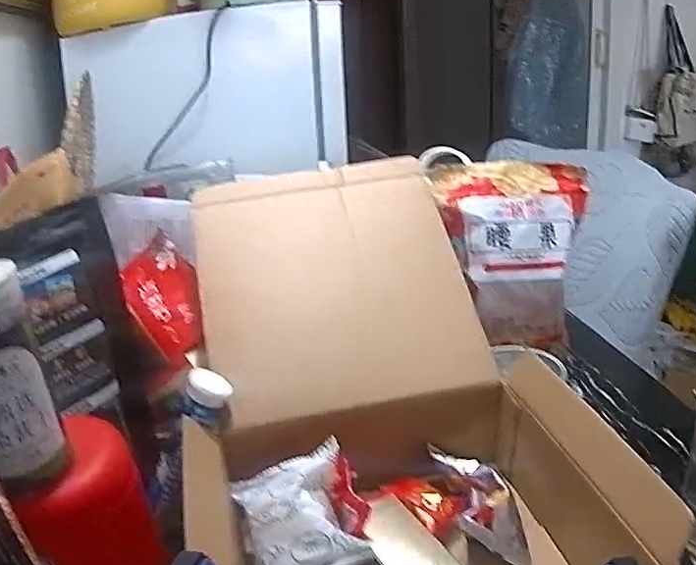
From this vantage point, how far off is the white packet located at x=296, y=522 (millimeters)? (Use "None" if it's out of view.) 367 mm
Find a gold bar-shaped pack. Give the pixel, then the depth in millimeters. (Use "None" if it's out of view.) x=414, y=551, 373 mm
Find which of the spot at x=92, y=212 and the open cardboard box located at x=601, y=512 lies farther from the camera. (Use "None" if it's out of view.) the spot at x=92, y=212
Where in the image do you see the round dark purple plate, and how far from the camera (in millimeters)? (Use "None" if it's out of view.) None
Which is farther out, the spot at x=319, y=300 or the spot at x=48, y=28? the spot at x=48, y=28
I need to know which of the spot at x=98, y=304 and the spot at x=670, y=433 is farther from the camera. the spot at x=670, y=433
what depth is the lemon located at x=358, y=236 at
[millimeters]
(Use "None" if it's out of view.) None
